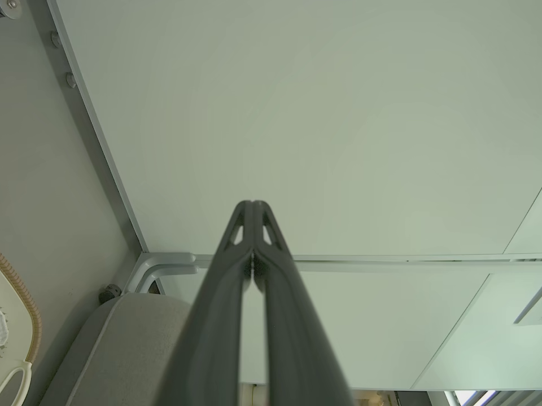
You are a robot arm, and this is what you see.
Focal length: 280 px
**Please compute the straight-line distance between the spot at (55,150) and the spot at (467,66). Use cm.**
89.3 centimetres

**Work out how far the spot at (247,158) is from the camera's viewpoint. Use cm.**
69.1 centimetres

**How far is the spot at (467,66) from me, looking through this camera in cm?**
54.9 centimetres

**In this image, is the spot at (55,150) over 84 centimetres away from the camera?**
nope

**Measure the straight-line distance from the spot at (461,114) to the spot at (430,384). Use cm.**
144.1 centimetres

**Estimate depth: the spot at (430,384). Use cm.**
144.7 centimetres

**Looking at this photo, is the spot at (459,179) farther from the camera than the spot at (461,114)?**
yep

